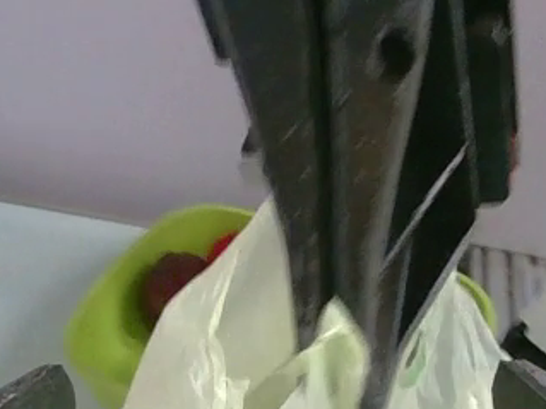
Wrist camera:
the spot at (307, 315) depth from viewpoint ... 6 in
the spot at (367, 302) depth from viewpoint ... 6 in
the spot at (533, 100) depth from viewpoint ... 31 in
the spot at (492, 62) depth from viewpoint ... 7 in
the spot at (526, 279) depth from viewpoint ... 34 in
the spot at (350, 382) depth from viewpoint ... 6 in
